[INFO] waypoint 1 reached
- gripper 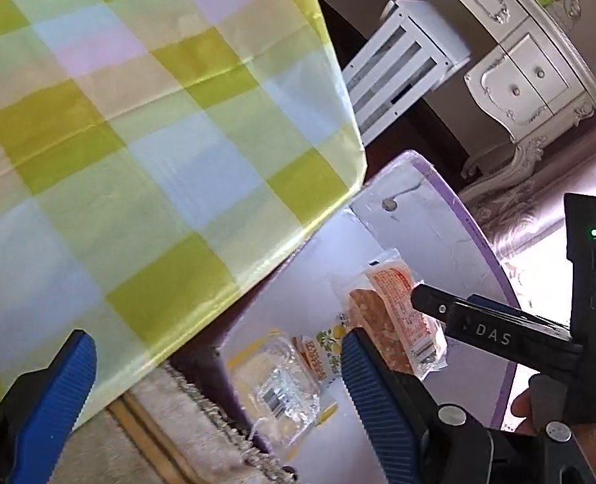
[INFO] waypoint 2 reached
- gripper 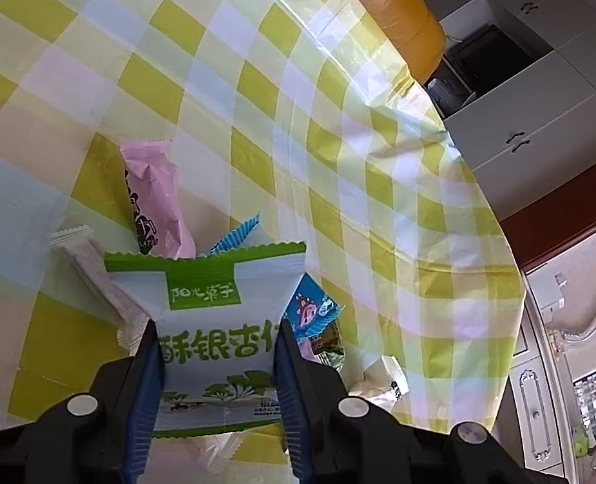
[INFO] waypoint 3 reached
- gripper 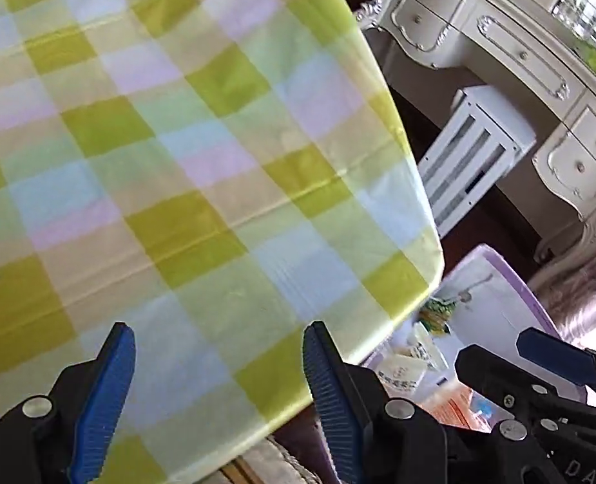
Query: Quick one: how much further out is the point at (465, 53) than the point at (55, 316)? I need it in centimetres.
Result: 113.6 cm, approximately.
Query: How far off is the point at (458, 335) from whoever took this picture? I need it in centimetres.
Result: It's 47.3 cm away.
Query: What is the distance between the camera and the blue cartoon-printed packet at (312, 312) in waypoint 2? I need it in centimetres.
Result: 23.1 cm from the camera.
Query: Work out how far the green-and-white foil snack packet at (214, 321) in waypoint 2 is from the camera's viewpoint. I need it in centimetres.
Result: Its depth is about 10.3 cm.
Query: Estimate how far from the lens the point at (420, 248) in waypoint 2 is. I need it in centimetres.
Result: I'd say 56.6 cm.
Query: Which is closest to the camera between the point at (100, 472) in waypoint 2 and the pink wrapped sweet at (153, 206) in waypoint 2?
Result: Pretty sure it's the point at (100, 472) in waypoint 2.
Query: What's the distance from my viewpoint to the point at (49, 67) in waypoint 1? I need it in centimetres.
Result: Estimated at 17.3 cm.
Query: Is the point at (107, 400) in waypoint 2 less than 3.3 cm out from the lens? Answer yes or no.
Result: no
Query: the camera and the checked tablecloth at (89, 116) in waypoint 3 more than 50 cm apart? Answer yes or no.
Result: no
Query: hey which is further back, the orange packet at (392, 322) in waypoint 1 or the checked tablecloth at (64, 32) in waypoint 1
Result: Probably the orange packet.
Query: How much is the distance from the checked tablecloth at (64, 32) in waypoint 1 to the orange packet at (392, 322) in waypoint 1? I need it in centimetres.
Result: Approximately 30.5 cm.
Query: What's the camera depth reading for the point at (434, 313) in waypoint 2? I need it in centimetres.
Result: 52.6 cm, roughly.
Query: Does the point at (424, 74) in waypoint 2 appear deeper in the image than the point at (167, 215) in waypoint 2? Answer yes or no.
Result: yes
